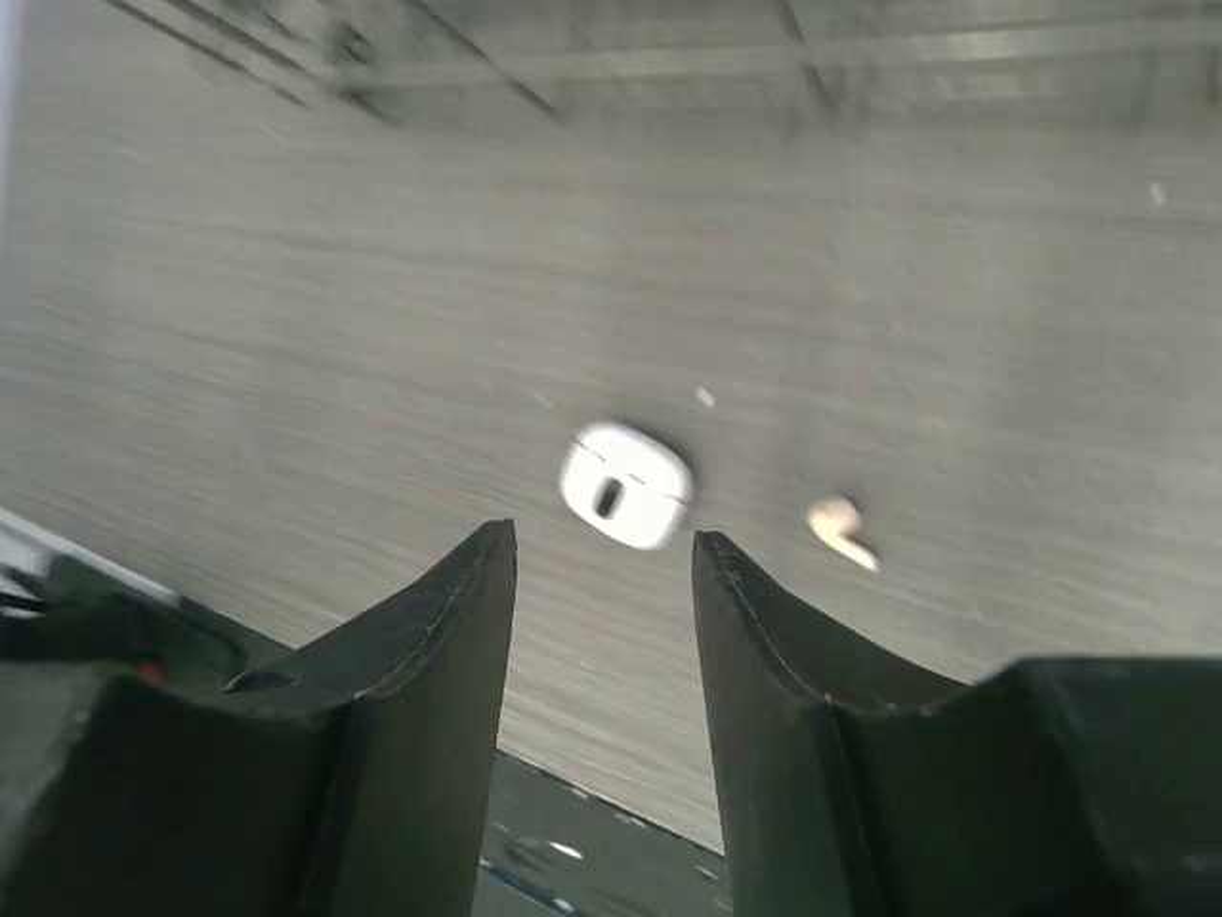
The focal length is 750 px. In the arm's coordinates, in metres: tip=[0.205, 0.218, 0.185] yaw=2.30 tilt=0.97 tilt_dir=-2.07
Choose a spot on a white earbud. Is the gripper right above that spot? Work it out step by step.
White earbud: pixel (833, 516)
Spot straight below the gripper: (794, 509)
Offset right in the picture: about 0.016 m
Offset up in the picture: about -0.003 m
Picture right, in the arm's axes = (cos(yaw), sin(yaw)) = (cos(2.30), sin(2.30)) = (-0.666, 0.746)
Picture up, in the arm's axes = (-sin(yaw), cos(yaw)) = (-0.746, -0.666)
Move = offset right * picture right + offset up * picture up = 0.016 * (-0.666, 0.746) + (-0.003) * (-0.746, -0.666) = (-0.008, 0.014) m
Goal = tip + move = (0.205, 0.218) + (-0.008, 0.014) = (0.197, 0.232) m
Distance to move = sqrt((-0.008)^2 + 0.014^2) = 0.016 m
Lined up (within 0.02 m)? 0.016 < 0.02, so yes
